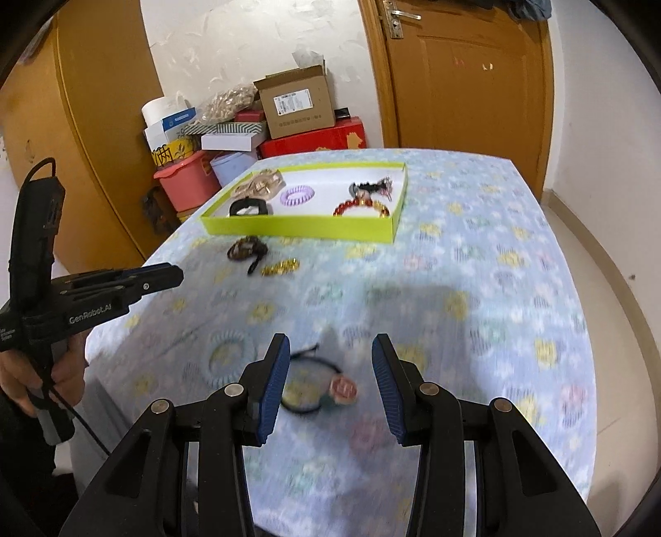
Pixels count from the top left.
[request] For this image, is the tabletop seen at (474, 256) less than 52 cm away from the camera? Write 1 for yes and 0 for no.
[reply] 1
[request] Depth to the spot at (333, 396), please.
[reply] Around 15.4 cm
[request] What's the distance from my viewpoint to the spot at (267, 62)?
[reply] Around 73.1 cm
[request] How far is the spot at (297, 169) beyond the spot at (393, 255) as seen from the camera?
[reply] Around 14.8 cm
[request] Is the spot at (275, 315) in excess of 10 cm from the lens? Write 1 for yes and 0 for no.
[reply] 1
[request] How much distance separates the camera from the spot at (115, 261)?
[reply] Around 65.3 cm
